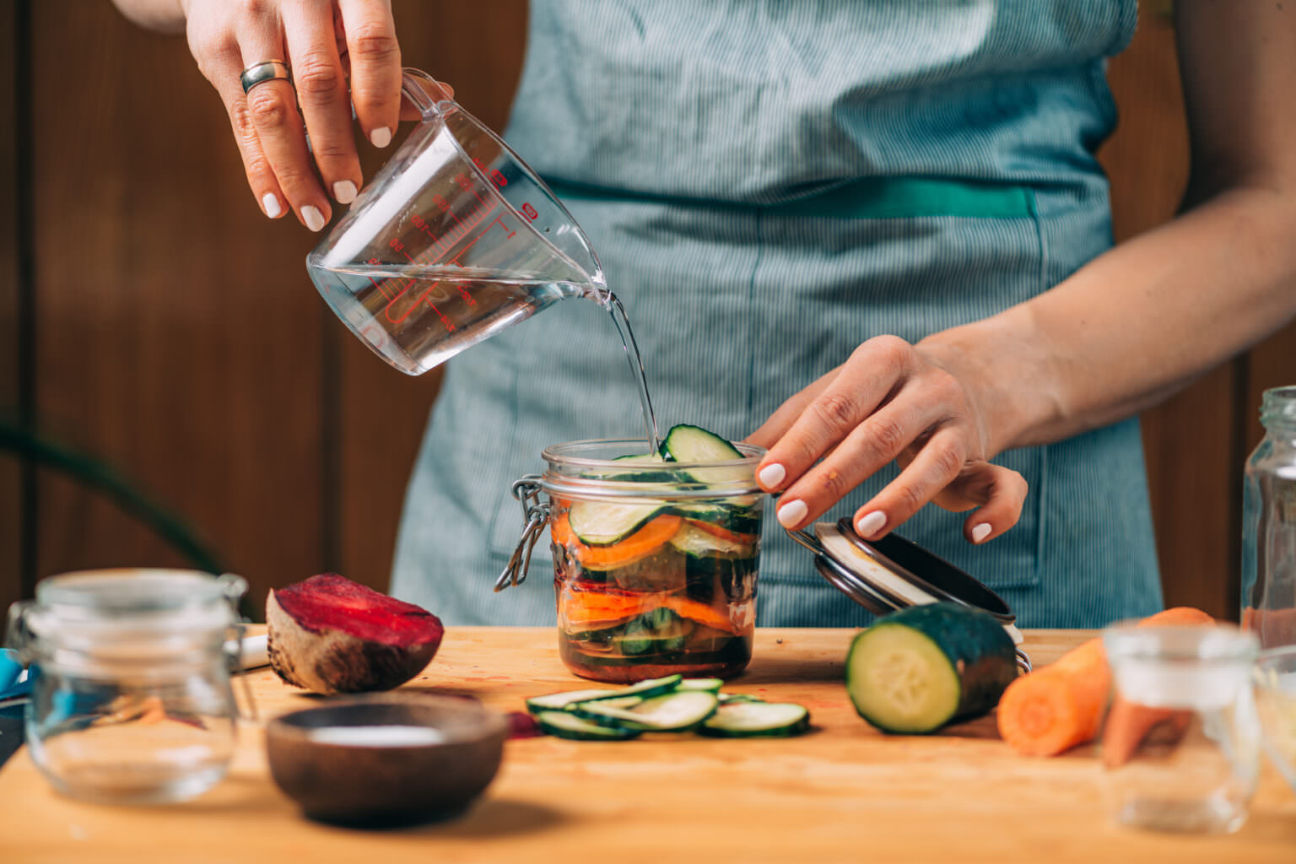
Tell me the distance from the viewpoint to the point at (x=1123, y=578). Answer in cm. 115.5
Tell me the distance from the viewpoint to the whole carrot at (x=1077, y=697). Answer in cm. 78.8
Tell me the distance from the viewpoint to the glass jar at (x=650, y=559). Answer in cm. 85.2
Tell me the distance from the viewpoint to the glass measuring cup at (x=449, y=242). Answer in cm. 88.0
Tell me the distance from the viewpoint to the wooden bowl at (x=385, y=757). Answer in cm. 69.8
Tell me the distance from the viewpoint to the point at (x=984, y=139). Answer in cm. 111.2
